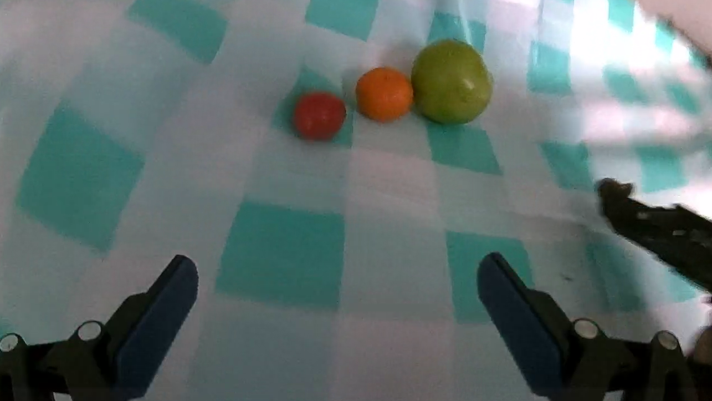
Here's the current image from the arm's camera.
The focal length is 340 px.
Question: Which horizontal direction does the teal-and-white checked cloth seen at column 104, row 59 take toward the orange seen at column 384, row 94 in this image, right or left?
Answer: Right.

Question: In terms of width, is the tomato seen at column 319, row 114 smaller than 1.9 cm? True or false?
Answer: False.

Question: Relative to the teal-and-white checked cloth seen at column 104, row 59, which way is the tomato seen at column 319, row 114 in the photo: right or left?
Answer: Right.

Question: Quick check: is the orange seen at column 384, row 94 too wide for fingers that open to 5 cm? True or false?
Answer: False.

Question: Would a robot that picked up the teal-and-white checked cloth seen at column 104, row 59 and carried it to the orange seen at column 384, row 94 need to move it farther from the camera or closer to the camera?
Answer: Farther.

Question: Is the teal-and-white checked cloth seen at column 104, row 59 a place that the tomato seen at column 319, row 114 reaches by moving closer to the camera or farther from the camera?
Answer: Closer.

